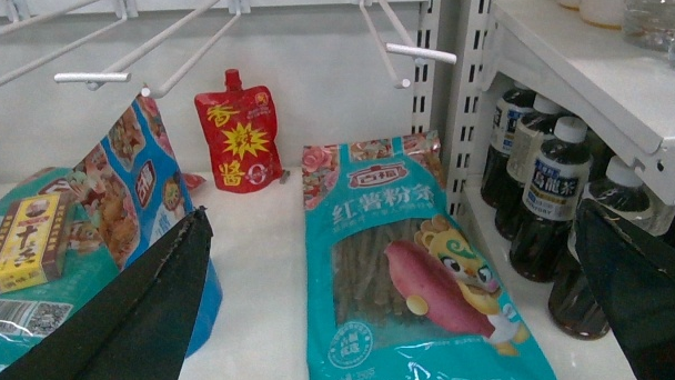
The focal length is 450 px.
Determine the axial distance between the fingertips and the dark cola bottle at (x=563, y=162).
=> 30.4 centimetres in the pointing direction.
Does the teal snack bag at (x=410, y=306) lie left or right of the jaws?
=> The answer is right.
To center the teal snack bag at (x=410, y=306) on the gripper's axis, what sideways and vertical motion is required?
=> Shift 4.7 centimetres right and 27.0 centimetres down.
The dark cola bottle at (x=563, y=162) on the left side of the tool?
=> No.
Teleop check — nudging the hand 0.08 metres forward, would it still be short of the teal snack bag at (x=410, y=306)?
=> Yes.
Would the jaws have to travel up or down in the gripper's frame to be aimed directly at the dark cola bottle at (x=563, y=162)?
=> Shift down.
